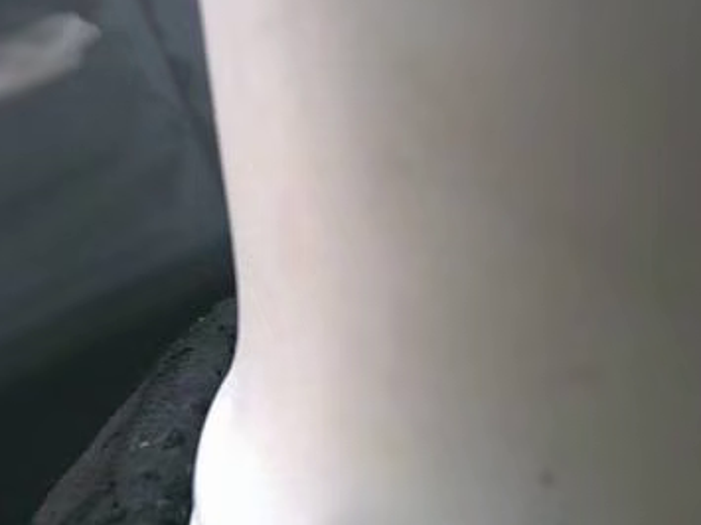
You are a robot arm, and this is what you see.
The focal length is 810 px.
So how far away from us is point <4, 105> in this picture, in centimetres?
Estimated at 35.4 cm.
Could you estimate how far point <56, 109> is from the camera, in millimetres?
Somewhere near 338 mm.
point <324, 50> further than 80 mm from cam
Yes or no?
No
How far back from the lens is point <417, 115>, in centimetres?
Approximately 4.2 cm.
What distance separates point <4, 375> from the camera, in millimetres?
Roughly 257 mm.
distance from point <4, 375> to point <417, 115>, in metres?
My estimate is 0.243 m.
